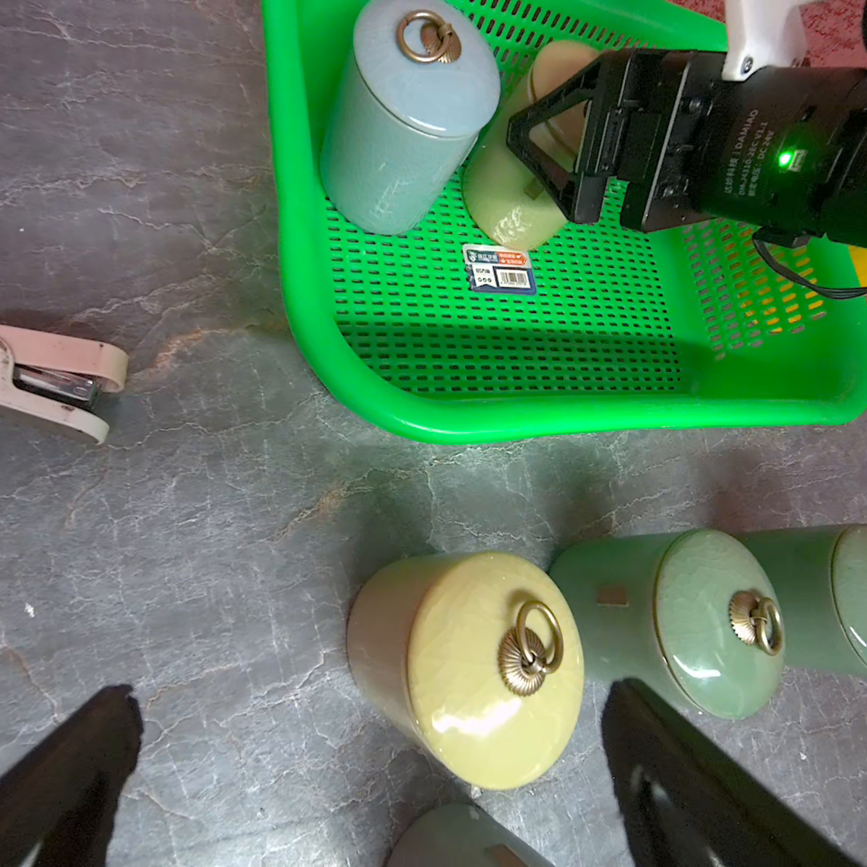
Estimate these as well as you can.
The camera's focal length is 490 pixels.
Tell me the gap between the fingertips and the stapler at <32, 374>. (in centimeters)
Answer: 20.5 cm
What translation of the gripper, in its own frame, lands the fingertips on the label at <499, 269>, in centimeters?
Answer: Right 9.1 cm, up 2.8 cm, forward 29.1 cm
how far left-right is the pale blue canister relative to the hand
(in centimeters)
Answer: Right 2.5 cm
